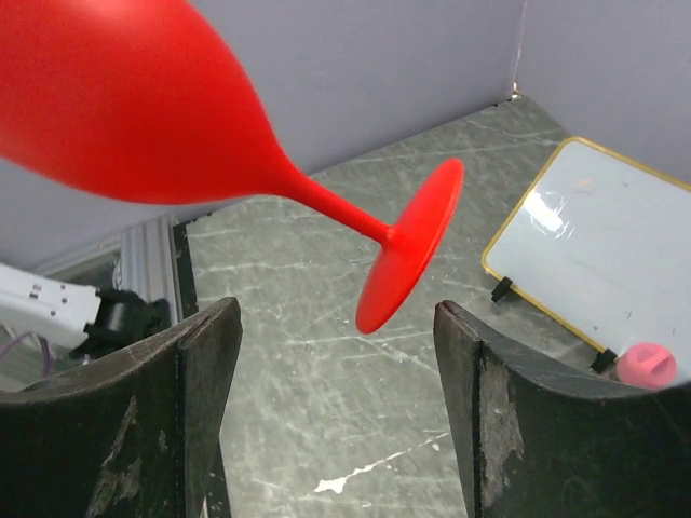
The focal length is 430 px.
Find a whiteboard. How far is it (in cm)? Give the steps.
Pixel: (594, 245)
Edges: (578, 334), (652, 171)
Apparent size = √((652 − 578)² + (334 − 171)²) = 179 px
True size ≈ 21.4 cm
Depth = focal length × true size ÷ apparent size = 430 × 21.4 ÷ 179 = 51.4 cm
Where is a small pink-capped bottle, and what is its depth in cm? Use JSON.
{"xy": [646, 366], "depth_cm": 38.9}
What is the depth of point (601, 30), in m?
0.606
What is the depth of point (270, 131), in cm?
15.3
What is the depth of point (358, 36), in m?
0.667
